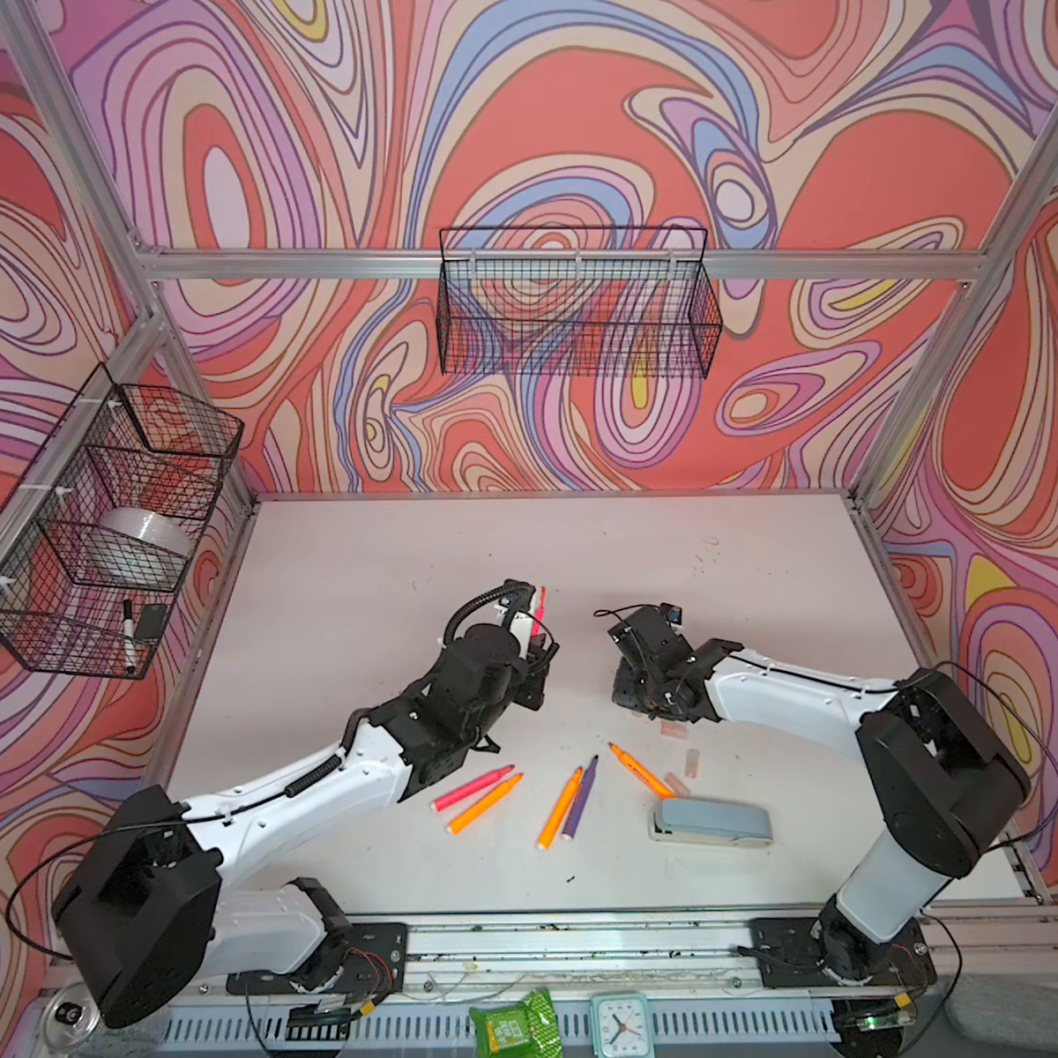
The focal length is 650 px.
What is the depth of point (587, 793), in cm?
86.9
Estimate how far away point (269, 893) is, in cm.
59.8
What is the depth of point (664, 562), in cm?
113.3
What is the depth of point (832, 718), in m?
0.529
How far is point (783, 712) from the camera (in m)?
0.586
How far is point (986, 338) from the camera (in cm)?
96.6
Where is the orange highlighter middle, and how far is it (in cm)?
(550, 830), 83.5 cm
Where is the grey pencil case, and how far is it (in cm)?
(692, 820), 79.5 cm
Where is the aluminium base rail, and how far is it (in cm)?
(698, 972), 73.9 cm
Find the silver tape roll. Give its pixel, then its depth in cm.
(145, 545), 71.2 cm
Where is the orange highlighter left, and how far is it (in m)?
(485, 802), 0.858 m
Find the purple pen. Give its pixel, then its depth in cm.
(575, 811), 84.9 cm
